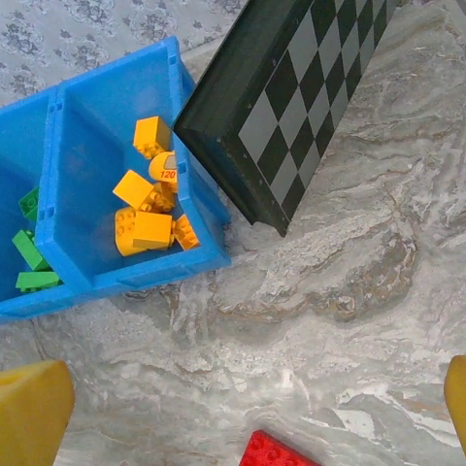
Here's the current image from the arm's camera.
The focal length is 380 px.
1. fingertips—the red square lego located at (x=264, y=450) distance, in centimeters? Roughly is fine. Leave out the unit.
27
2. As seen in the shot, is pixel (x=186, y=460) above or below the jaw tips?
below
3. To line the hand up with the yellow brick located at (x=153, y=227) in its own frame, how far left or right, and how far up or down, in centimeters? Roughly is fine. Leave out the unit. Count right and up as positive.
-11, -10
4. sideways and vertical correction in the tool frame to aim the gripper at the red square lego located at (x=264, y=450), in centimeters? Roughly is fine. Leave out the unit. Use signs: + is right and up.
1, -23
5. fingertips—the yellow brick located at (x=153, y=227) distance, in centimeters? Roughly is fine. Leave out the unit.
34
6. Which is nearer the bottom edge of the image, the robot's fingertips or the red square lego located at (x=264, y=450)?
the red square lego located at (x=264, y=450)
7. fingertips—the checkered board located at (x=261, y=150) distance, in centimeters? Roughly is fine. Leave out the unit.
23
